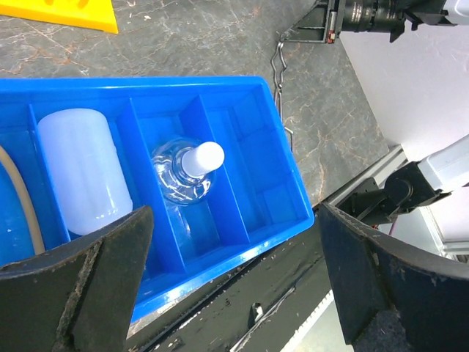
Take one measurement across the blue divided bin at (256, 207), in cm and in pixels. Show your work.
Physical size ≈ 19.6 cm
Opposite edges: (117, 78), (208, 281)
Size in pixels = √((208 − 117)² + (281 − 78)²) = 222 px
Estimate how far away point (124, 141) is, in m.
0.31
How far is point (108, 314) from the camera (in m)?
0.10
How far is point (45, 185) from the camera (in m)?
0.26
